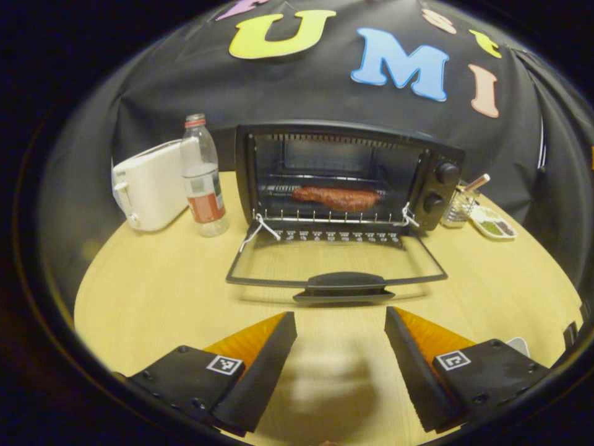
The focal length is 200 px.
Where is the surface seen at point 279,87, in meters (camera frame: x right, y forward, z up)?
(-0.076, 0.465, 0.461)

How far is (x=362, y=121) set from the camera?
0.526m

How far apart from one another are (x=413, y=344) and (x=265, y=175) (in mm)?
369

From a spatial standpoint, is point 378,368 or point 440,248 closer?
point 378,368

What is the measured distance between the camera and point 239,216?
0.412 m

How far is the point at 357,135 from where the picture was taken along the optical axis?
9.06 inches

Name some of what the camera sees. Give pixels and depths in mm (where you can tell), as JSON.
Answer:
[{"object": "white toaster", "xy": [148, 186]}, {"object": "plastic bottle", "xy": [203, 176], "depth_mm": 280}, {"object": "divided dish", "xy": [493, 222], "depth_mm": 338}, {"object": "black electric oven", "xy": [432, 167], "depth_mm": 243}]

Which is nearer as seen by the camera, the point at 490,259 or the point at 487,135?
the point at 490,259

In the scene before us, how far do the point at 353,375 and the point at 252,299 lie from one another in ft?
0.523

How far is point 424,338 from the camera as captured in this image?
7.8 centimetres

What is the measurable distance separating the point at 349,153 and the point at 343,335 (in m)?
0.471

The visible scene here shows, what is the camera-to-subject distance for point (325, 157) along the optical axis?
494 mm

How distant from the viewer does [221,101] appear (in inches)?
18.92

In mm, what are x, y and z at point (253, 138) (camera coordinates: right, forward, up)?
(-65, 250, 132)

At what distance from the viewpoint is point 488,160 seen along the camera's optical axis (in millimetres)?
515

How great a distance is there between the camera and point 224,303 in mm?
229

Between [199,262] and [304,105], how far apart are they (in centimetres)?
54.6

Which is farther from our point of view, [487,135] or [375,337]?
[487,135]
